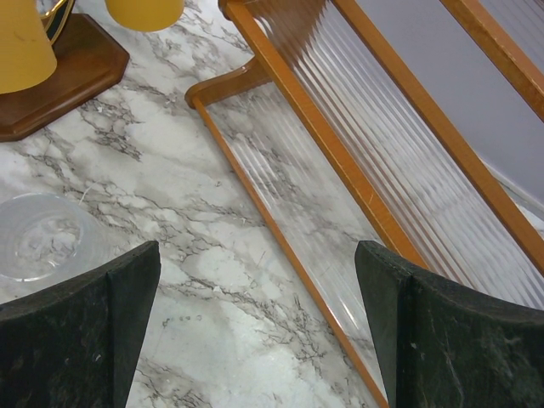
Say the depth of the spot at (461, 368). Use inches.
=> about 2.7 inches
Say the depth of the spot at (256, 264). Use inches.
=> about 16.2 inches
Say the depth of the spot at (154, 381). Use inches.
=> about 13.6 inches
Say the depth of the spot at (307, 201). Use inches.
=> about 17.9 inches
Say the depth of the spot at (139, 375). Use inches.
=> about 13.6 inches
